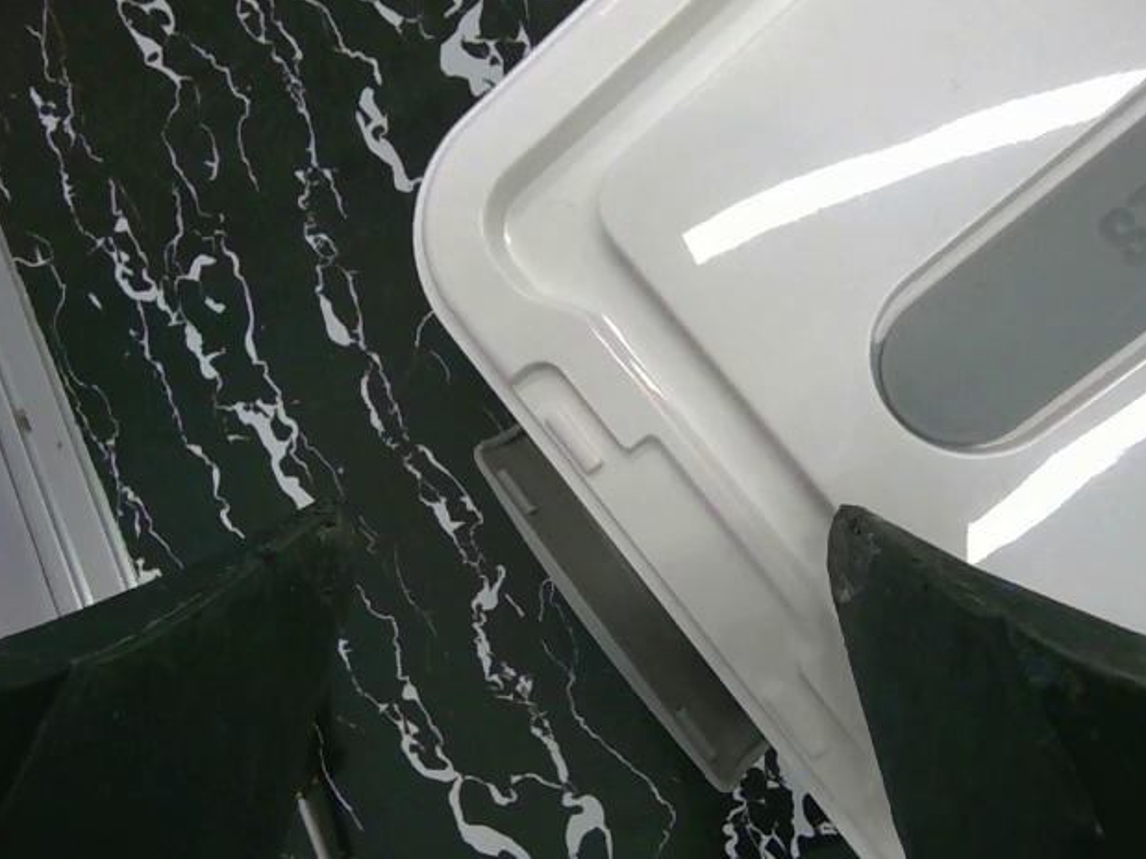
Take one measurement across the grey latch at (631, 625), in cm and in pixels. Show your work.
Actual span ≈ 10.1 cm
Edge pixels: (487, 440), (743, 769)
Span in pixels = √((743 - 487)² + (769 - 440)²) = 417 px
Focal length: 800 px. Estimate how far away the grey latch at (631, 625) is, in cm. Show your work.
Distance = focal length · actual span / span in pixels = 800 · 10.1 / 417 = 19.4 cm
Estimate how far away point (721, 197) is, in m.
0.166
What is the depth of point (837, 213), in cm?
16.0
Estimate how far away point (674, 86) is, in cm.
17.0
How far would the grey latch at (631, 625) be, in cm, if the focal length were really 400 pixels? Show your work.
Distance = focal length · actual span / span in pixels = 400 · 10.1 / 417 = 9.7 cm
